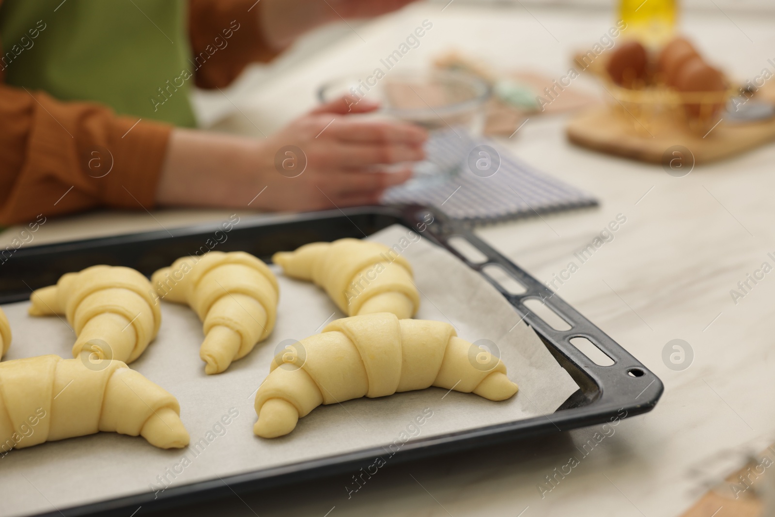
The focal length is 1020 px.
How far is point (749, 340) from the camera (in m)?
0.655
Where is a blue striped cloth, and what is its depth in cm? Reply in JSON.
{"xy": [482, 183], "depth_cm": 86.5}
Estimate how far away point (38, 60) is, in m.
0.852
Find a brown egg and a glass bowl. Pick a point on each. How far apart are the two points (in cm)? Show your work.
Brown egg: pixel (700, 83), depth ≈ 88.9 cm
Glass bowl: pixel (423, 106), depth ≈ 93.5 cm
Difference across the image ≈ 24.0 cm
Depth difference = 93.5 - 88.9 = 4.6 cm
Total distance = √(difference across the image² + depth difference²) = √(24.0² + 4.6²) = 24.4 cm
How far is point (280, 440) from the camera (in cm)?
57.2
